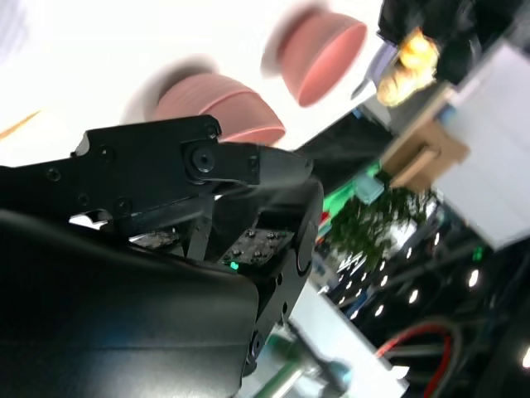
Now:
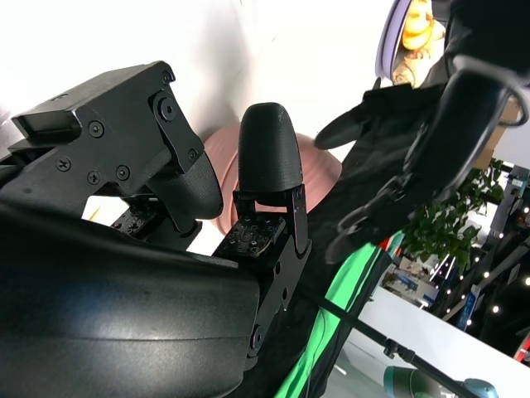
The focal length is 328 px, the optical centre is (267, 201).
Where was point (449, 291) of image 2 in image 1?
[349, 285]
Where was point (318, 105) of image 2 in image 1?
hidden
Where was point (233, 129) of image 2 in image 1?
[211, 80]
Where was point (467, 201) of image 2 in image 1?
[394, 217]
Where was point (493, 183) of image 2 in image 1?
[421, 209]
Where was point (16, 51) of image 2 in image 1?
out of view
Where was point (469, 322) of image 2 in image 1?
[355, 314]
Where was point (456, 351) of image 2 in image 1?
[334, 337]
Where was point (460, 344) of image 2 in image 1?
[339, 332]
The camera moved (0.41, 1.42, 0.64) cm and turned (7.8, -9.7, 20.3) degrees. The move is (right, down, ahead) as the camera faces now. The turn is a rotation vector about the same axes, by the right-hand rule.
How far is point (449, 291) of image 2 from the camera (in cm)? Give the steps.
In image 1: (349, 285)
Lens distortion: small
Corrected for the turn = (349, 285) rotated by (-7.8, 9.7, -20.3) degrees = (451, 293)
Parallax in x = 451 - 449 = 2 px, too small to triangulate
Estimated depth: about 473.4 cm
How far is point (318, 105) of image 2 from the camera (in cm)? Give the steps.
In image 1: hidden, so can't triangulate
Estimated depth: about 52.8 cm
